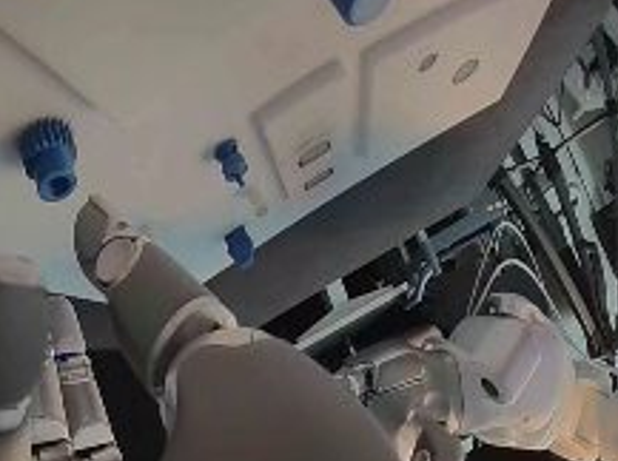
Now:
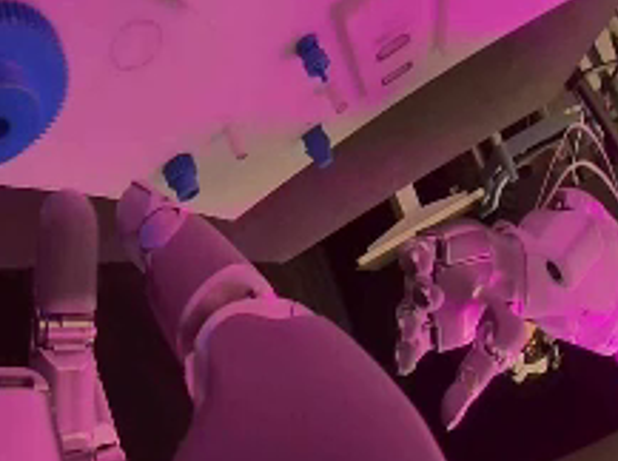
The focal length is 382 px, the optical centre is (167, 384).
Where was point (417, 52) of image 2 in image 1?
[339, 158]
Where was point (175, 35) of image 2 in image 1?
[84, 133]
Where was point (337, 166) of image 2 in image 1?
[259, 267]
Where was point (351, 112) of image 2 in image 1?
[273, 215]
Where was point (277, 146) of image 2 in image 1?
[198, 246]
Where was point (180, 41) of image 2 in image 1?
[90, 139]
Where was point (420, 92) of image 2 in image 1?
[343, 196]
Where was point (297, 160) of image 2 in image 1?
[218, 260]
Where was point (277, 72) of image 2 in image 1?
[194, 175]
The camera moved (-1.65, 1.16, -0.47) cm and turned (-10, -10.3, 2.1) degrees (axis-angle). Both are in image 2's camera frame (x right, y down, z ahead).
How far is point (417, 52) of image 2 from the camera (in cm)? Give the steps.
In image 1: (339, 158)
Lens distortion: too large to triangulate
Estimated depth: about 19.1 cm
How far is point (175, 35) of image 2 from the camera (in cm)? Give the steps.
In image 1: (84, 133)
Lens distortion: too large to triangulate
Estimated depth: about 13.9 cm
